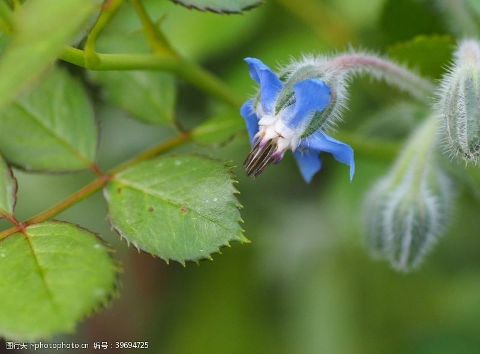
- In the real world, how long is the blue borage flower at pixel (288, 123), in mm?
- 23 mm
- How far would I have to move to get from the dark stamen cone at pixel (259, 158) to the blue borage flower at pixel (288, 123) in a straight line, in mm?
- 7 mm
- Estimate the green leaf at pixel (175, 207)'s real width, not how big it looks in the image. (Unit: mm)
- 19 mm
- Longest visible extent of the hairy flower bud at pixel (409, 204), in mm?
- 28 mm
